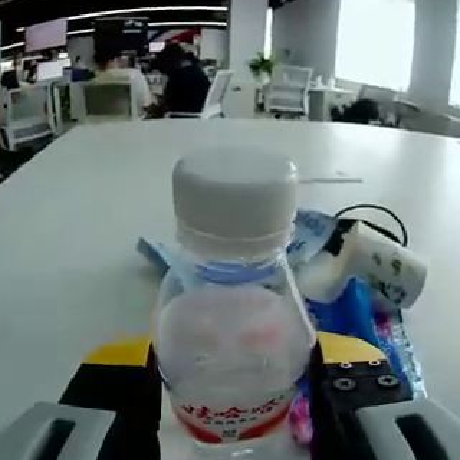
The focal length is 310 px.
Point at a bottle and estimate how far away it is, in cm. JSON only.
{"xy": [235, 337], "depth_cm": 8.0}
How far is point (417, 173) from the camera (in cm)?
63.6
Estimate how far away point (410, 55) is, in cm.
254.9
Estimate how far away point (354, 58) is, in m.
3.521
